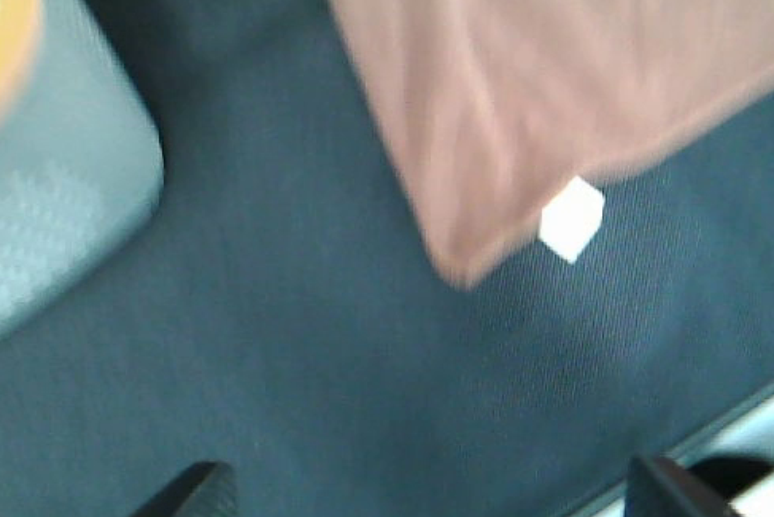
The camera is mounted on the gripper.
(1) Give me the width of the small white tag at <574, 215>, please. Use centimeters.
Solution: roughly 3.8 centimeters
